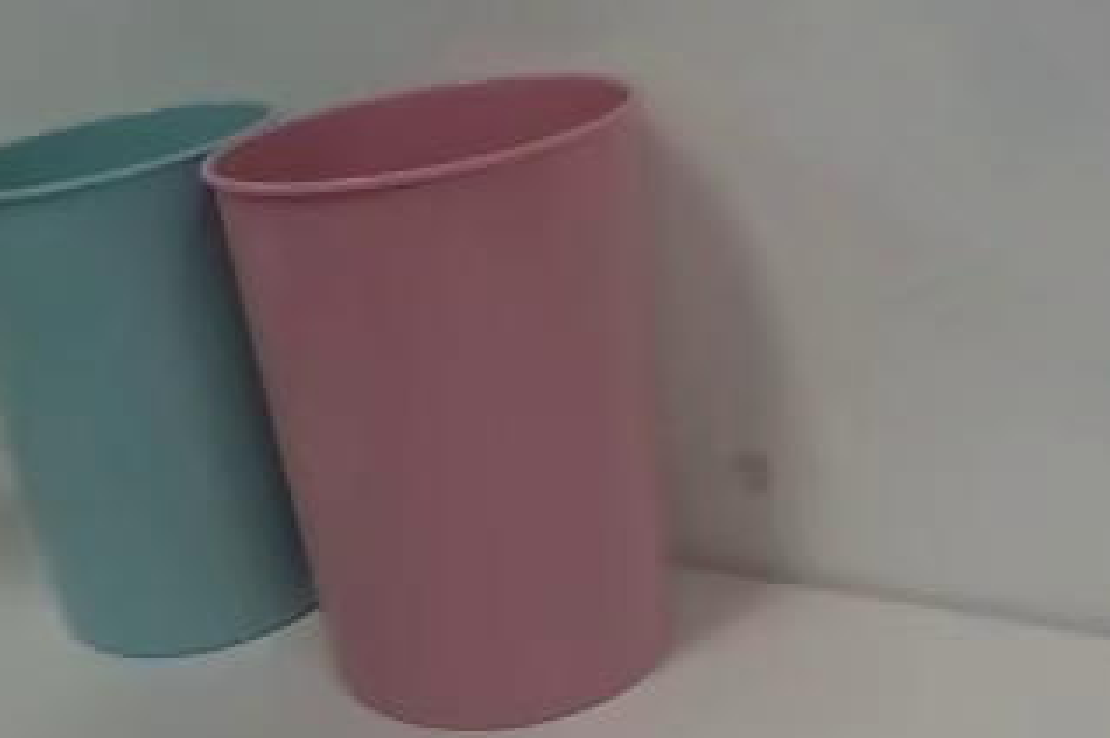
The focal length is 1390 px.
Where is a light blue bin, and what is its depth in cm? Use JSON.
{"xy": [110, 327], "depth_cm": 56.1}
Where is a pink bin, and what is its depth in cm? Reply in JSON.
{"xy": [453, 351], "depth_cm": 47.0}
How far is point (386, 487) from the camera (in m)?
0.505
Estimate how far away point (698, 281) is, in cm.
57.1
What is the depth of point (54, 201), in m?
0.540
